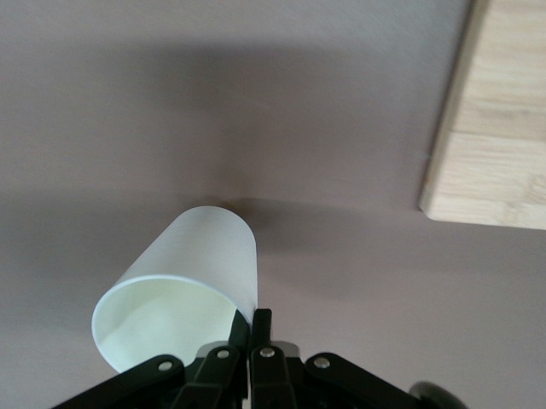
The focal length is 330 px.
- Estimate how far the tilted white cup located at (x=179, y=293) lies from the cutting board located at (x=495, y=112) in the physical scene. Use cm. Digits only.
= 20
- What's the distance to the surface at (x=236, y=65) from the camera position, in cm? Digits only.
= 18
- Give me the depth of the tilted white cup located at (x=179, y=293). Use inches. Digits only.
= 8
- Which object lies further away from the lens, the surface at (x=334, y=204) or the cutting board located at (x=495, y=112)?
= surface at (x=334, y=204)
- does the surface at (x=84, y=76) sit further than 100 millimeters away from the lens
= yes
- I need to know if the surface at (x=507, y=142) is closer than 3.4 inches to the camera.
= no
